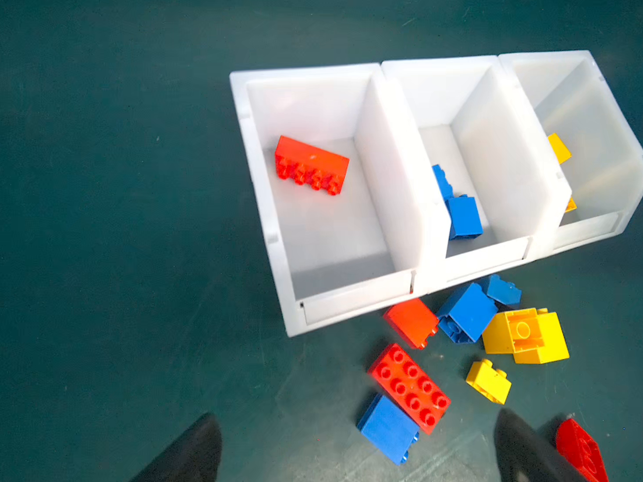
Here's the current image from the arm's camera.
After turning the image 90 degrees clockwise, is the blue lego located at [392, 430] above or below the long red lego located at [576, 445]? Above.
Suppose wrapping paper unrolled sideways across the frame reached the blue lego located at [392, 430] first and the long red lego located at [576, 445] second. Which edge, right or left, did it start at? Left.
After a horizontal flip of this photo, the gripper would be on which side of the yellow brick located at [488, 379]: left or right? Right.
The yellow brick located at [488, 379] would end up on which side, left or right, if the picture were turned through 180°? Left.
